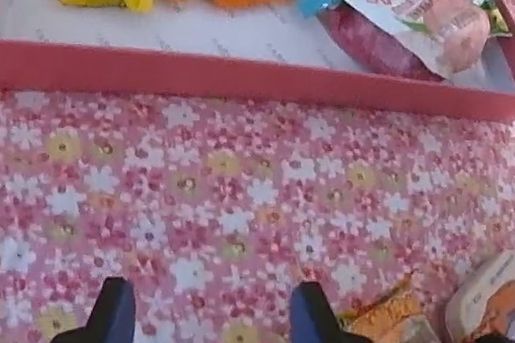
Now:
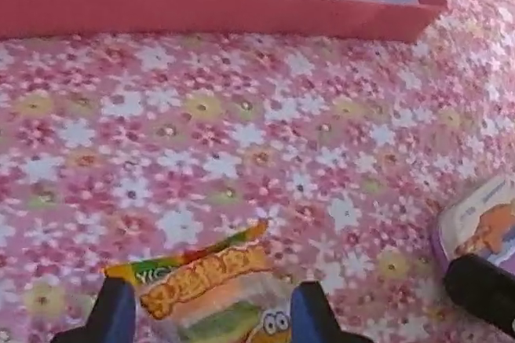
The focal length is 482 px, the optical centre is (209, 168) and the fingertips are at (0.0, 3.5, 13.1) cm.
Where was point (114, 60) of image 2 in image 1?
[286, 127]
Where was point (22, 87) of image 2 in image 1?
[209, 144]
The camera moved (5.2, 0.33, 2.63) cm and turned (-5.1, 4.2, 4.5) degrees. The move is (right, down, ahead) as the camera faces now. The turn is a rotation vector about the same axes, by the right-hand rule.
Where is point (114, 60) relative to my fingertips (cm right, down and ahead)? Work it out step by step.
Same point in image 1: (286, 127)
Lens distortion: small
With the camera's turn undone = (286, 127) rotated by (5.1, -4.2, -4.5) degrees = (246, 79)
Shift in x = 246 - 114 = 132 px
Pixels from centre = 246 - 209 = 37 px
Depth = (focal length * move right - pixels from centre * move ahead) / shift = (482 * 5.2 - 37 * 2.63) / 132 = (2506.4 - 97.31) / 132 = 2409.09 / 132 = 18.3 cm
Right of the camera = (x - centre x) * depth / focal length = (114 - 209) * 18.3 / 482 = -3.6 cm
Down from the camera = (y - centre y) * depth / focal length = (60 - 168) * 18.3 / 482 = -4.1 cm
Offset = (right, down, depth) - fingertips = (-3.6, -4.1, 18.3) - (0.0, 3.5, 13.1) = (-3.6, -7.6, 5.2) cm
Between the fingers? no
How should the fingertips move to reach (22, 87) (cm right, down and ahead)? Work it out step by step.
Same point in image 1: (209, 144)
Lens distortion: too large to triangulate
Depth by eye ≈ 16.3 cm
Right of the camera ≈ -6.7 cm
Down from the camera ≈ -2.9 cm
Offset = (right, down, depth) - fingertips = (-6.7, -2.9, 16.3) - (0.0, 3.5, 13.1) = (-6.7, -6.4, 3.2) cm
Between the fingers? no
